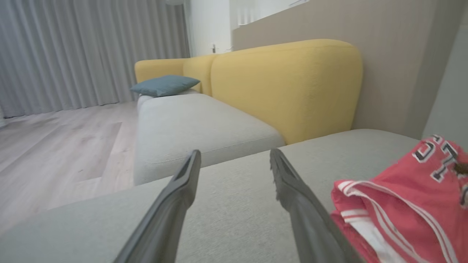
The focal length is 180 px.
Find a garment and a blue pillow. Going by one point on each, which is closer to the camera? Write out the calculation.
Garment: at (402, 204), depth ~ 21.5 cm
Blue pillow: at (164, 85), depth ~ 154.5 cm
Comparison: 21.5 < 154.5
Closer: garment
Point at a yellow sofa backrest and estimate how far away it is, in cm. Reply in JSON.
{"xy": [289, 88], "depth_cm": 70.3}
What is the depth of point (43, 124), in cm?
212.6
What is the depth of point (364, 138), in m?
0.541
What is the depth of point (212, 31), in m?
2.111
